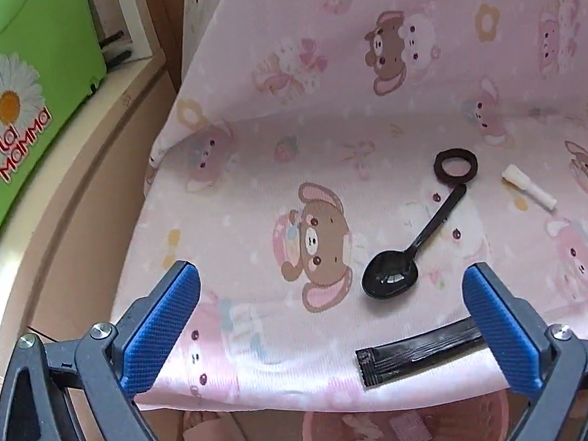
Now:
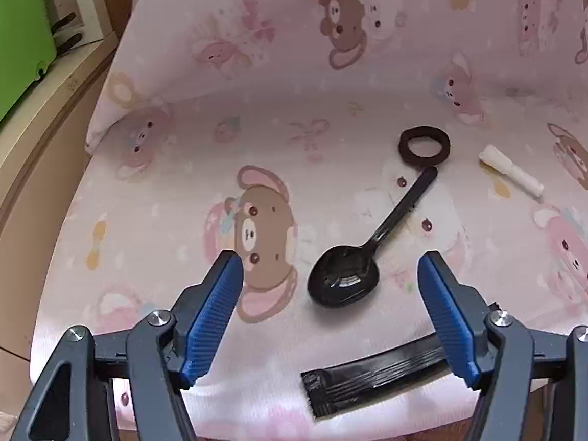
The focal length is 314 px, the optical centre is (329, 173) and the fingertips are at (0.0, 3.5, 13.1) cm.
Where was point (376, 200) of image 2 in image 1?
[416, 212]
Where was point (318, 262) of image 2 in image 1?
[370, 264]
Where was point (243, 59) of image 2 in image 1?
[297, 85]
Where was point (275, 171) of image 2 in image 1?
[331, 188]
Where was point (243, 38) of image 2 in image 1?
[299, 70]
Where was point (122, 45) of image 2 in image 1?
[191, 74]
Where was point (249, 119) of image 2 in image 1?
[304, 140]
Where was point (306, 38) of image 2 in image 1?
[353, 68]
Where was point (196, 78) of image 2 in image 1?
[255, 103]
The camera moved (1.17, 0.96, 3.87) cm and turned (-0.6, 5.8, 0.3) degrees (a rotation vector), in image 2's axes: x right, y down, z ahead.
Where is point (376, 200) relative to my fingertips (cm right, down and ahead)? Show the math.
Match in image 1: (416, 212)
Lens distortion: small
Corrected for the turn = (416, 212) rotated by (0.6, -5.8, -0.3) degrees = (383, 207)
Shift in x = 383 - 376 = 7 px, too small to triangulate
Depth by eye ≈ 18.3 cm
Right of the camera = (x - centre x) · depth / focal length = (376 - 329) · 18.3 / 314 = 2.7 cm
Down from the camera = (y - centre y) · depth / focal length = (200 - 173) · 18.3 / 314 = 1.6 cm
Offset = (right, down, depth) - fingertips = (2.7, 1.6, 18.3) - (0.0, 3.5, 13.1) = (2.7, -1.9, 5.2) cm
Between the fingers? no
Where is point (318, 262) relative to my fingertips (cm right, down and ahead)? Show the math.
Match in image 1: (370, 264)
Lens distortion: too large to triangulate
Depth by eye ≈ 14.7 cm
Right of the camera ≈ -0.6 cm
Down from the camera ≈ 4.3 cm
Offset = (right, down, depth) - fingertips = (-0.6, 4.3, 14.7) - (0.0, 3.5, 13.1) = (-0.6, 0.8, 1.6) cm
Between the fingers? maybe
